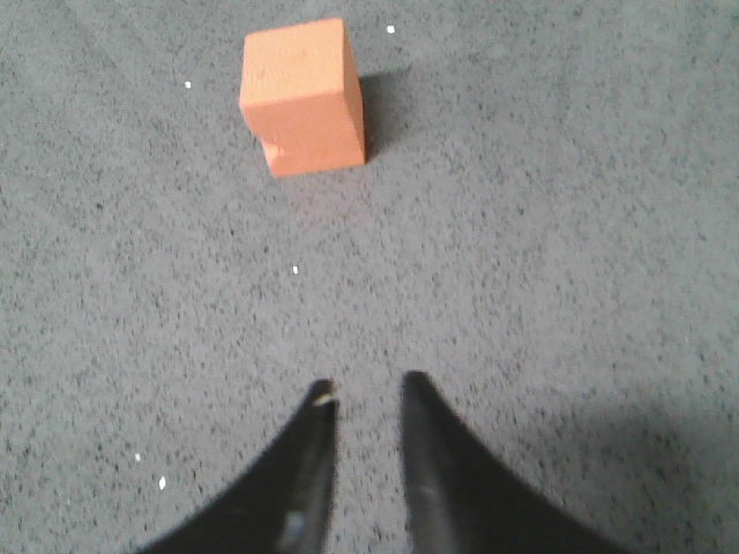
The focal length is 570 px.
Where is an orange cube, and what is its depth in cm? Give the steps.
Location: (301, 95)
Opposite edges: (289, 27), (310, 171)
Size in the image = √((310 − 289)² + (171 − 27)²) = 146 px
Real size ≈ 8.3 cm
Depth = focal length × real size / size in the image = 570 × 8.3 / 146 = 32.4 cm
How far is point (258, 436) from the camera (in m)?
0.280
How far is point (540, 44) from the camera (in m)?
0.379
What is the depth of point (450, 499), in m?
0.071
